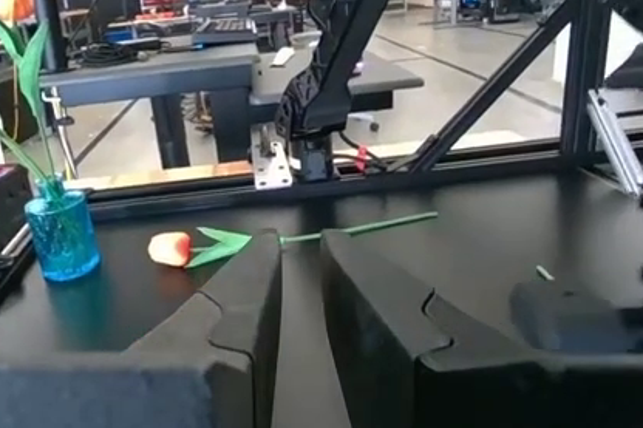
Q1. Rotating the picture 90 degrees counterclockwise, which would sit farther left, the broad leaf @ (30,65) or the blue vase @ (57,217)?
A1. The broad leaf.

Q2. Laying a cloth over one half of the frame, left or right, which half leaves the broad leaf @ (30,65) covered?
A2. Left.

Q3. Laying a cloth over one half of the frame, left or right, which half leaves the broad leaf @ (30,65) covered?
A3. Left.

